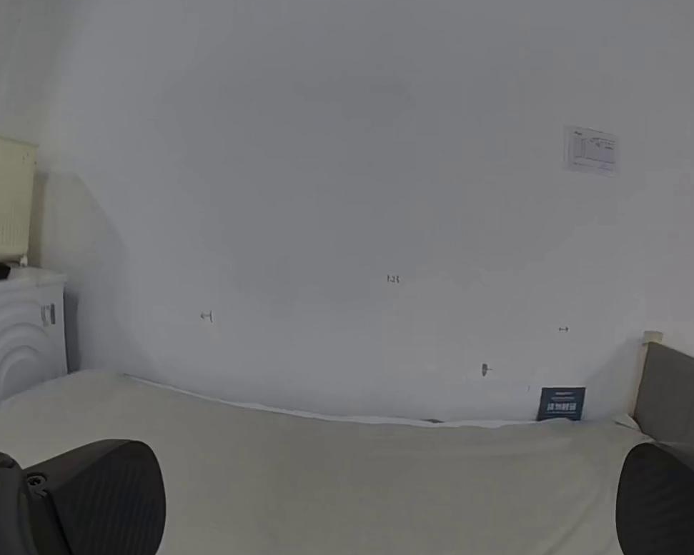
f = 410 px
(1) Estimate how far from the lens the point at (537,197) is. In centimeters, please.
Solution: 125.1 cm
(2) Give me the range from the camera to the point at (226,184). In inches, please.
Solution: 53.7 in
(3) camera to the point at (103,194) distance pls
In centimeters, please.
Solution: 142.9 cm
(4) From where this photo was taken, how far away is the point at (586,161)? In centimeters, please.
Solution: 121.9 cm
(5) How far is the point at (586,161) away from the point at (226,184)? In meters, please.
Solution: 1.276 m
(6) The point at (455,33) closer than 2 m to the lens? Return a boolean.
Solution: True
